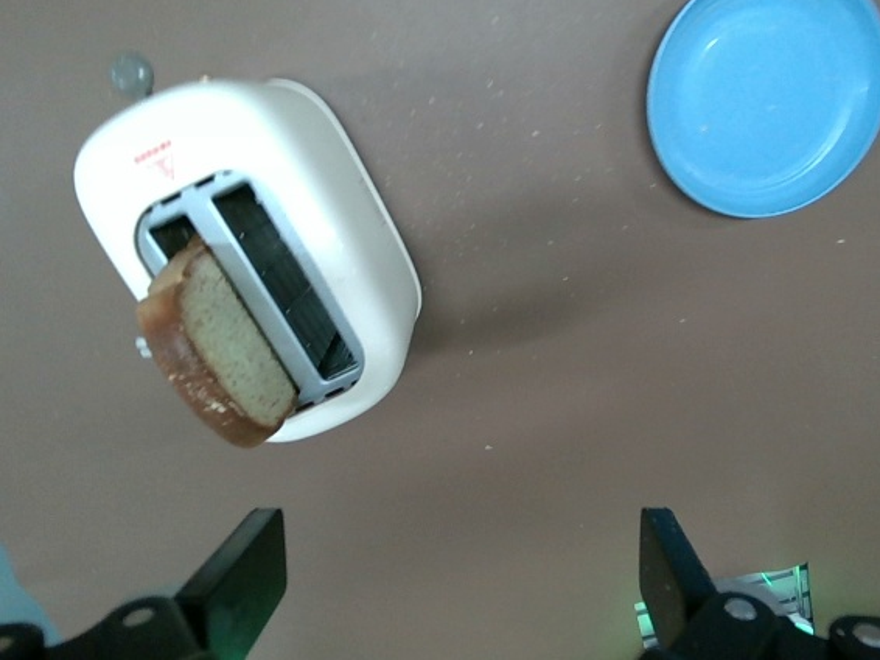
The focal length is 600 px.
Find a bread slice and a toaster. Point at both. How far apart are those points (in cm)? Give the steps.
Bread slice: pixel (209, 347), depth ≈ 30.6 cm
Toaster: pixel (246, 165), depth ≈ 33.6 cm
Offset across the image ≈ 9.9 cm
Depth offset = 33.6 − 30.6 = 3.0 cm
Total distance = √(offset across the image² + depth offset²) = √(9.9² + 3.0²) = 10.3 cm
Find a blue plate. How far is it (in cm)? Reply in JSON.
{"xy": [768, 92], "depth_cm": 49.4}
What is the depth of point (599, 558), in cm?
63.4
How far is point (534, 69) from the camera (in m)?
0.483
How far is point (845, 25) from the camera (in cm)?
47.5
